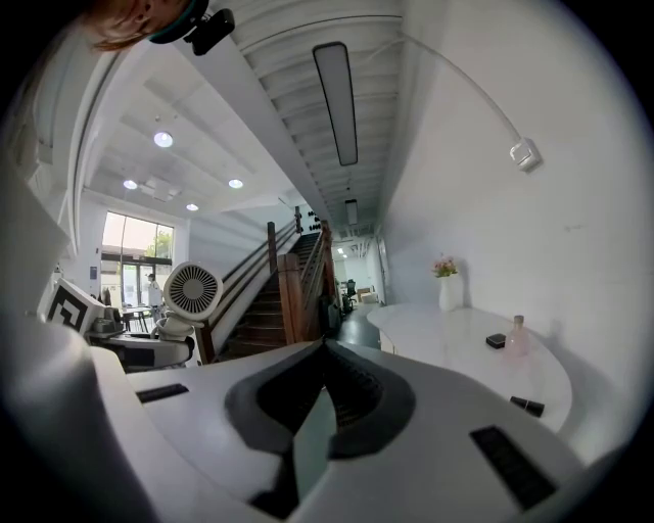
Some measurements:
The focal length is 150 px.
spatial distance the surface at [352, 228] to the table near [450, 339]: 4.46 meters
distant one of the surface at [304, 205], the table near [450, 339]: The surface at [304, 205]
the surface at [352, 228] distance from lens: 4.68 meters
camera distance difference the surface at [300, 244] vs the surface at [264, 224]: 1.19 meters
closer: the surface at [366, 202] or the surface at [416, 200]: The surface at [416, 200]
